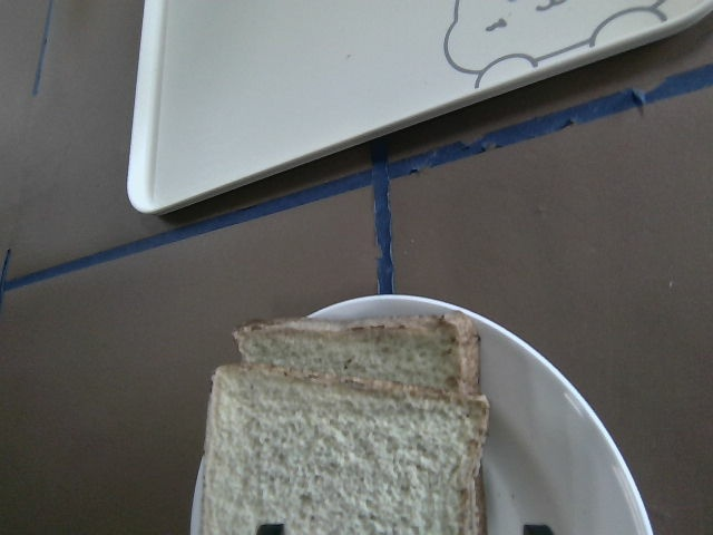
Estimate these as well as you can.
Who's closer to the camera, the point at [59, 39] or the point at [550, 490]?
The point at [550, 490]
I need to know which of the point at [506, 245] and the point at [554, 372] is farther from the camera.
The point at [506, 245]
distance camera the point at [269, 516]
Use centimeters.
19.5 cm
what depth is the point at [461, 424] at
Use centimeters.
18.6 cm
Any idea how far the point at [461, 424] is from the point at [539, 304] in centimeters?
6.8 cm
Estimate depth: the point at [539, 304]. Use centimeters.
22.2 cm
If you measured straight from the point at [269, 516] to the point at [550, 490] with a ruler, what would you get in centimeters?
10.4 cm
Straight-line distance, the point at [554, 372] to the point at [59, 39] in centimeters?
57.9 cm
